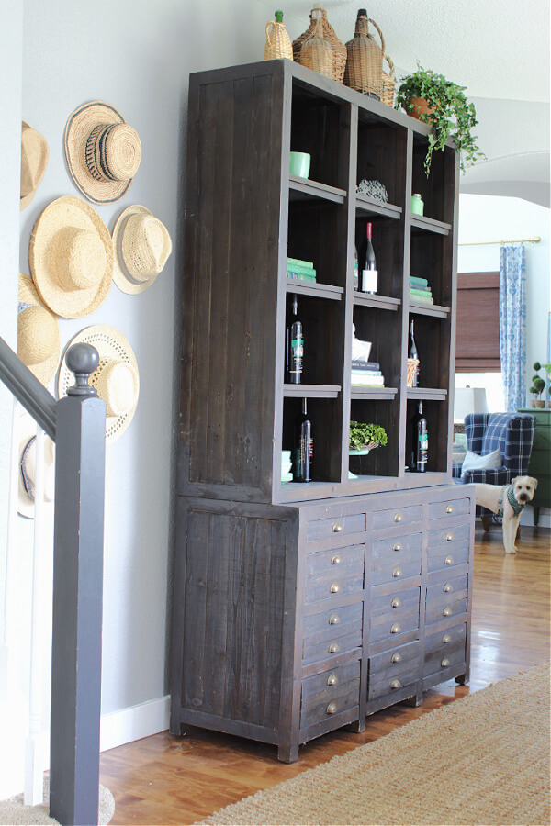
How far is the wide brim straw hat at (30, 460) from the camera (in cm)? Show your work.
Edge pixels: (28, 415), (27, 519)
True size ~ 30.1 cm
Size in the image = sqrt((28 - 27)**2 + (519 - 415)**2) = 104 px
Focal length ~ 930 px
Depth = focal length * true size / size in the image = 930 * 30.1 / 104 = 269.2 cm
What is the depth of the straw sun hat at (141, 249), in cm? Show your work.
Edge pixels: (138, 205), (139, 293)
True size ~ 29.4 cm
Size in the image = sqrt((139 - 138)**2 + (293 - 205)**2) = 88 px
Depth = focal length * true size / size in the image = 930 * 29.4 / 88 = 310.7 cm
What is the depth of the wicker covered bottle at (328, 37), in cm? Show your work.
Edge pixels: (292, 43), (345, 69)
True size ~ 21.8 cm
Size in the image = sqrt((345 - 292)**2 + (69 - 43)**2) = 59 px
Depth = focal length * true size / size in the image = 930 * 21.8 / 59 = 343.6 cm
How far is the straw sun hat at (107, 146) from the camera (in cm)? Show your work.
Edge pixels: (102, 101), (102, 204)
True size ~ 32.5 cm
Size in the image = 204 - 101 = 103 px
Depth = focal length * true size / size in the image = 930 * 32.5 / 103 = 293.4 cm
